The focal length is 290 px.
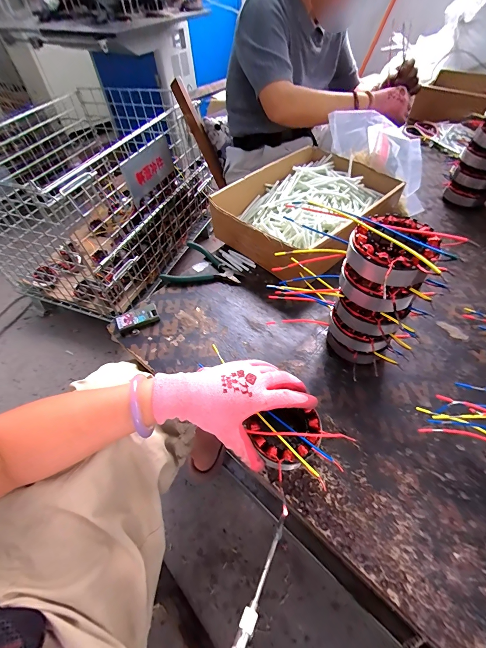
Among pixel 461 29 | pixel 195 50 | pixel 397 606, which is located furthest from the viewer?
pixel 195 50

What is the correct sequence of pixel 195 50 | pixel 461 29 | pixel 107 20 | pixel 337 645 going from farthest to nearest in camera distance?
1. pixel 195 50
2. pixel 107 20
3. pixel 461 29
4. pixel 337 645

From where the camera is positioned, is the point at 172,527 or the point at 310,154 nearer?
the point at 310,154

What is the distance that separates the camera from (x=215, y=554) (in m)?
0.73

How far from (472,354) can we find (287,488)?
336 millimetres

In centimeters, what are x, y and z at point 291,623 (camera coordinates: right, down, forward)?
(11.0, 67.2, 65.8)

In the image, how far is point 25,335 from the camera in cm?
124.9

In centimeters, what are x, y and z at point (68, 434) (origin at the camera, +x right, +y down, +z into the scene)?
(-17.8, 11.3, 29.8)

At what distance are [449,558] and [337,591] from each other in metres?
0.54

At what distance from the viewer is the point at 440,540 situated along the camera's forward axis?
0.987ft

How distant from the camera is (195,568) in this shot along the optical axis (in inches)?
28.36

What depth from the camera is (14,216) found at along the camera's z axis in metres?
1.05

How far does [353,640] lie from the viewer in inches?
24.60

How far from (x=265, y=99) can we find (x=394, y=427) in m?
0.78

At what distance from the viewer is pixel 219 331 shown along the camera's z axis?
0.47 m

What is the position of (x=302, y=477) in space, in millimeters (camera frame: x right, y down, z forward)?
(69, 179, 342)

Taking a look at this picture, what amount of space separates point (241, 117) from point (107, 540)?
3.535 ft

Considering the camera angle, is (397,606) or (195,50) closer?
(397,606)

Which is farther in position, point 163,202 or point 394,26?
point 394,26

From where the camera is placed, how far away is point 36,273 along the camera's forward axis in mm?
1156

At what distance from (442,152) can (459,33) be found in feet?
1.77

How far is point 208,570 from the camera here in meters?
0.71

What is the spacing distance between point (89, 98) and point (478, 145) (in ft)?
4.72
